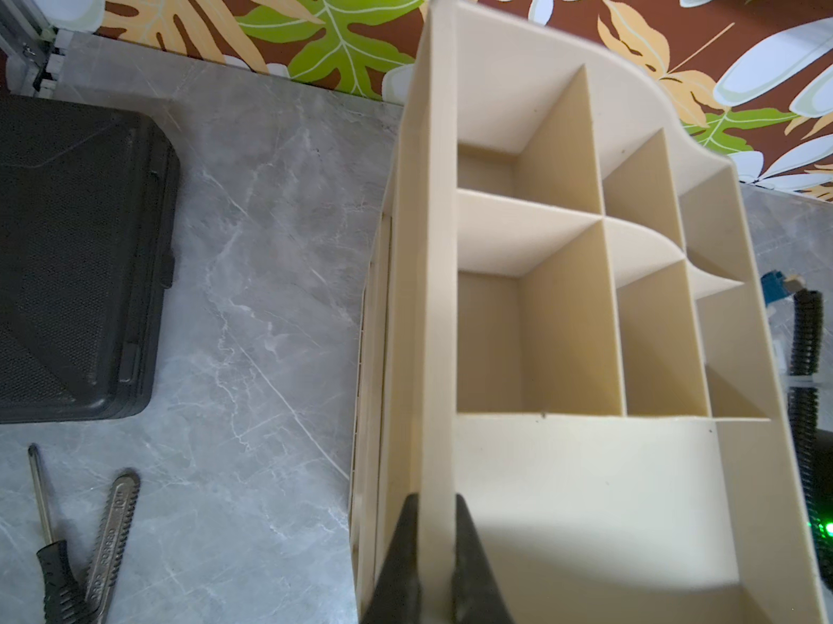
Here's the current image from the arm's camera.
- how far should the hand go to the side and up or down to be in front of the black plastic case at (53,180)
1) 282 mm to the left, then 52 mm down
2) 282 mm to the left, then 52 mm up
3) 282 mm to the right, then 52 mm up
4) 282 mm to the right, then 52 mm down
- 2)
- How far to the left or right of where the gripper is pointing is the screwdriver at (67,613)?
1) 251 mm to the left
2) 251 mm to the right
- 1)
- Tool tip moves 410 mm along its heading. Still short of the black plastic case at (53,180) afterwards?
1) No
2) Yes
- 1)
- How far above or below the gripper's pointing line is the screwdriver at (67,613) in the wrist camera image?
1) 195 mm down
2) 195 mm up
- 1)
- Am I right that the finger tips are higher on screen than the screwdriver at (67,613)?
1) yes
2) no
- 1)
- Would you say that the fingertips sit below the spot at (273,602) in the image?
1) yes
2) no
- 2)
